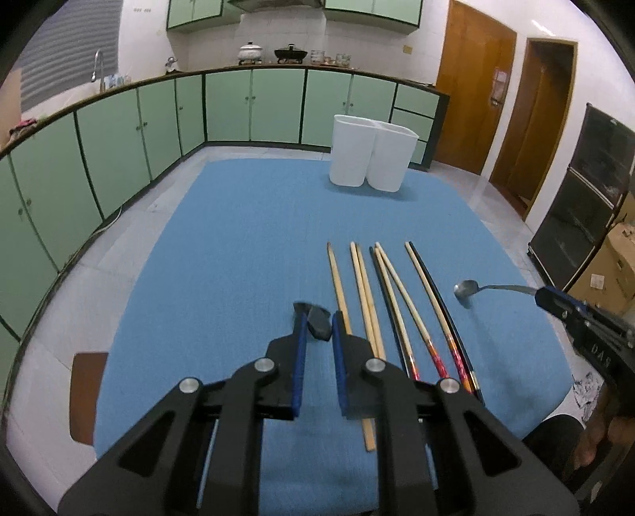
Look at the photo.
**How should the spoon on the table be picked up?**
Gently, by its handle.

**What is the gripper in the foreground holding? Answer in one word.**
Nothing

**What's the range from the camera to the spot at (x=270, y=252)? Measure in inches.**
approximately 11 inches

**Which of the spot at (x=448, y=78) and the spot at (x=414, y=267) is at the greater distance from the camera?**
the spot at (x=448, y=78)

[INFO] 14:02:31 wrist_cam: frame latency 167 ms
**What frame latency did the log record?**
167 ms

**What's the distance to the metal spoon located at (x=468, y=287) from the camera position? Measure in inches.**
approximately 10 inches

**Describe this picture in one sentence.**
A gripper reaches over a blue-covered table in a kitchen with green cabinets, where several chopsticks, a spoon and two white cups are laid out.

**ok so the spot at (x=206, y=371) and the spot at (x=477, y=87), which one is further away from the camera in this shot**
the spot at (x=477, y=87)

